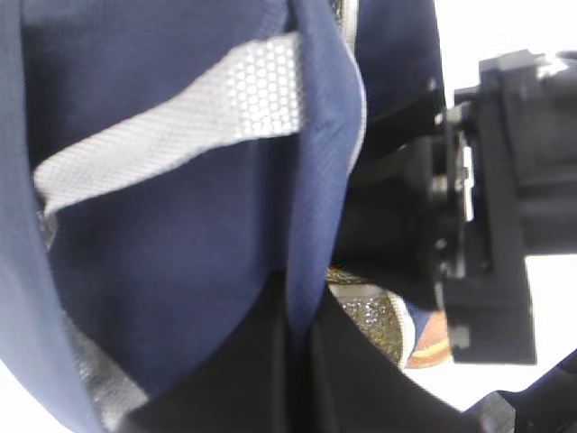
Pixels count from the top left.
Find which of the spot at (567, 271) and the spot at (517, 23) lies farther from the camera.
Comparing the spot at (567, 271) with the spot at (517, 23), the object at greater depth is the spot at (567, 271).
At what distance from the camera does the spot at (562, 357) appear? No need to be exact.
The range from the camera to the spot at (562, 357) is 496 mm.
What's the spatial distance between the spot at (562, 357) and the spot at (561, 273)? No need to be exact.
Between the spot at (562, 357) and the spot at (561, 273), the distance is 93 mm.
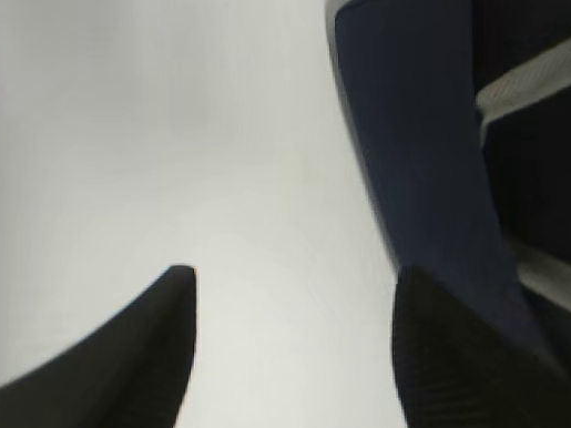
Find which of the spot at (538, 161) and the spot at (377, 349) lies farther from the camera.
Comparing the spot at (538, 161) with the spot at (377, 349), the object at greater depth is the spot at (377, 349).
At what distance from the camera does the spot at (352, 307) appear? No need to be exact.
The range from the camera to the spot at (352, 307) is 372 mm.
What's the spatial distance between the spot at (467, 222) and the spot at (352, 307)? No need to be exact.
Between the spot at (467, 222) and the spot at (352, 307), the distance is 126 mm.
